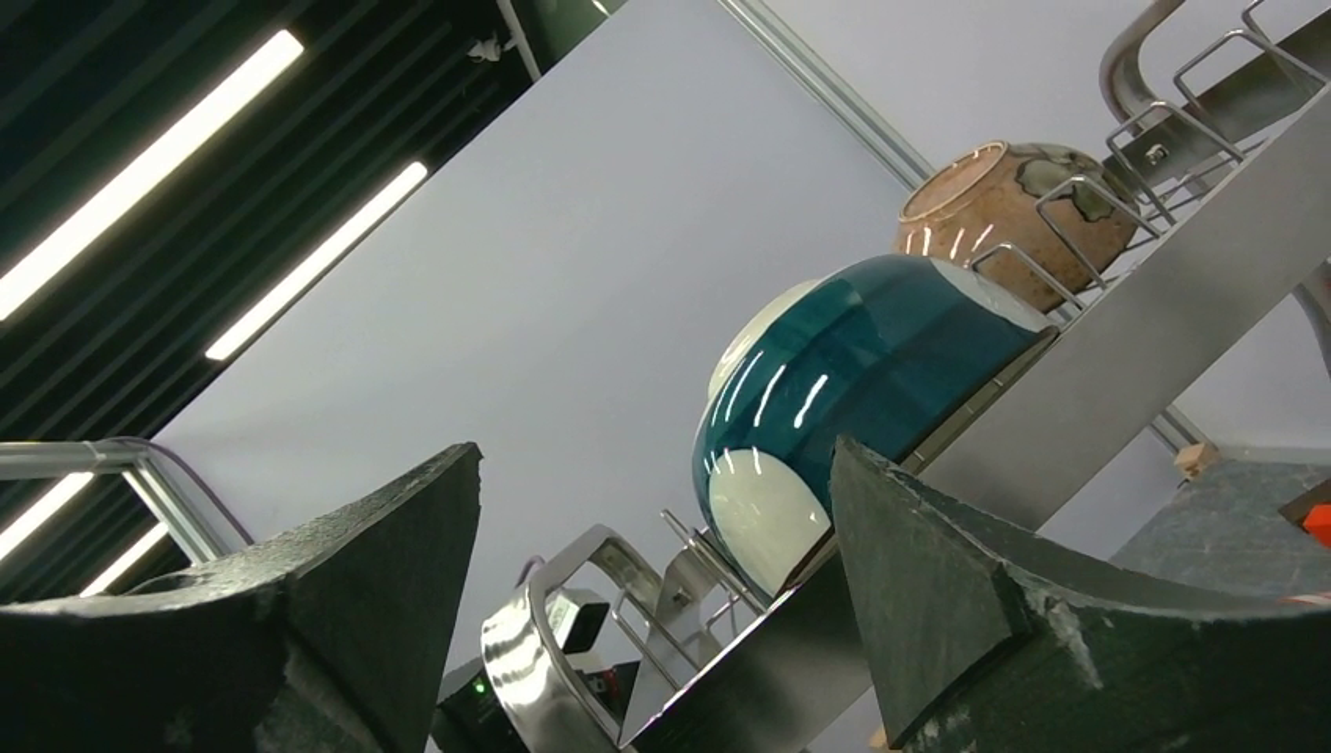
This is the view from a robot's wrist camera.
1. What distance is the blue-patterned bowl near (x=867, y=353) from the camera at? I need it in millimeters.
Approximately 159 mm.
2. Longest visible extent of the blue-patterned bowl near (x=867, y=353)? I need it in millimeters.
Best guess, 93 mm.
